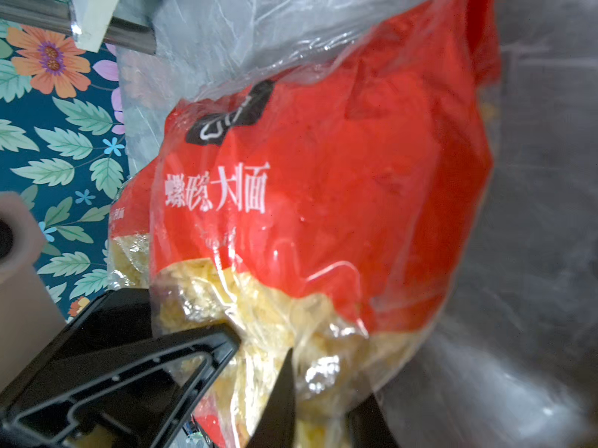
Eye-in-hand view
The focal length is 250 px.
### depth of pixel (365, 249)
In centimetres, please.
Roughly 6.4 centimetres

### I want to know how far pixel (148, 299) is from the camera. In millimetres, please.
Roughly 151 millimetres

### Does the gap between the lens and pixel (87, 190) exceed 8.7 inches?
Yes

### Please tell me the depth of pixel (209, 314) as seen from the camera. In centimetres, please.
Roughly 11.8 centimetres

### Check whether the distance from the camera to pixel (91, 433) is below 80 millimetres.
No

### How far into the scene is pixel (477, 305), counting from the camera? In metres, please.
Roughly 0.093 metres

